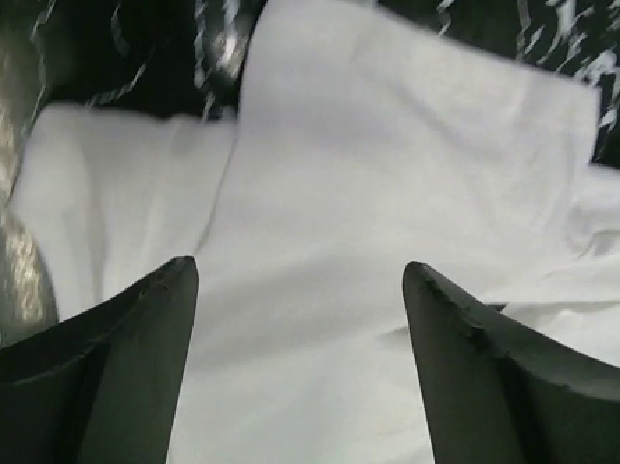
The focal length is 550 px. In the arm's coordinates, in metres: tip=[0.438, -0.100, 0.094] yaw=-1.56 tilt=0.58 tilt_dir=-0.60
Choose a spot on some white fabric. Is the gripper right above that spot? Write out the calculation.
White fabric: pixel (393, 147)
Spot straight below the gripper: (234, 179)
Offset right in the picture ~ 0.069 m
Offset up in the picture ~ 0.007 m
Picture right, in the arm's axes = (cos(yaw), sin(yaw)) = (cos(-1.56), sin(-1.56)) = (0.011, -1.000)
Picture up, in the arm's axes = (-sin(yaw), cos(yaw)) = (1.000, 0.011)
Move = offset right * picture right + offset up * picture up = 0.069 * (0.011, -1.000) + 0.007 * (1.000, 0.011) = (0.008, -0.069) m
Goal = tip + move = (0.438, -0.100) + (0.008, -0.069) = (0.446, -0.169) m
Length of the move = sqrt(0.008**2 + (-0.069)**2) = 0.069 m
Lined up (within 0.02 m)? 0.069 >= 0.02, so no
